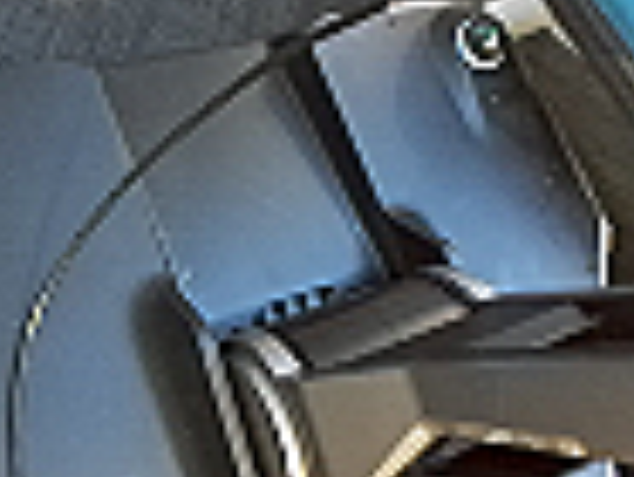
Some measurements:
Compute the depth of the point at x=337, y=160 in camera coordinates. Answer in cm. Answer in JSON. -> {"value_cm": 55.4}
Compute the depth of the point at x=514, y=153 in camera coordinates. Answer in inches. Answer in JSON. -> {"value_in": 24.4}
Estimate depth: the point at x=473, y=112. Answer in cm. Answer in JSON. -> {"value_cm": 61.3}
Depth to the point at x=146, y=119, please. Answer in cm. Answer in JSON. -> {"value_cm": 49.4}
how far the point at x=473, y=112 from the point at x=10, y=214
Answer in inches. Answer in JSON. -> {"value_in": 16.9}
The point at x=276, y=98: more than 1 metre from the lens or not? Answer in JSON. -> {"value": false}
